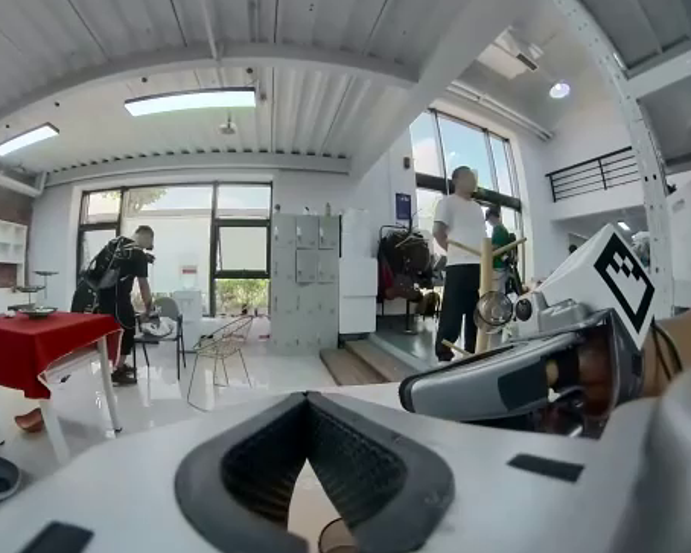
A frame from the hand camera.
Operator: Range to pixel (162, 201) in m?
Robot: 2.90
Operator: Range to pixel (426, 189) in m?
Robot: 4.43
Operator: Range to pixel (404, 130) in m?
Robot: 2.36
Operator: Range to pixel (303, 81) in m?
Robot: 1.82
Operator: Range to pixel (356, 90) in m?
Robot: 2.03
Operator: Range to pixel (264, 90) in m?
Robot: 1.85
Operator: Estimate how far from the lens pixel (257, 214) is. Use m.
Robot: 3.43
